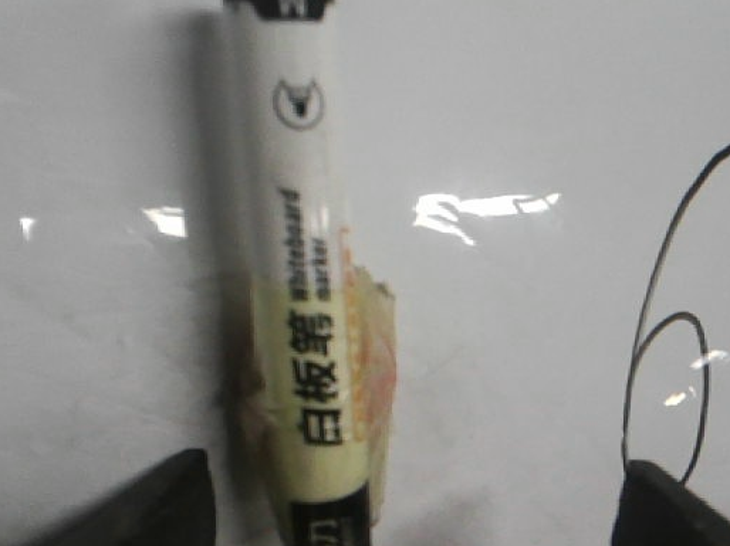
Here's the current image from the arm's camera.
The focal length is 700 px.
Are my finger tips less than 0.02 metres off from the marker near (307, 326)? No.
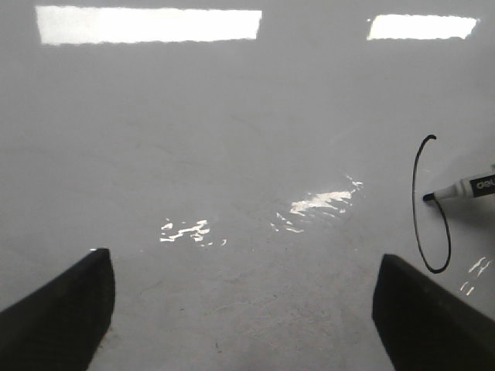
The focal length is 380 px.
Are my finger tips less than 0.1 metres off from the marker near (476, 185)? No.
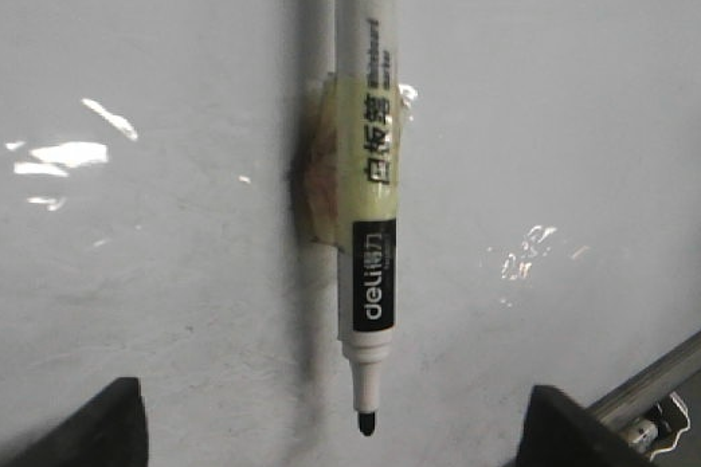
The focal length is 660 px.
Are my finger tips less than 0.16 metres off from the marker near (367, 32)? Yes.
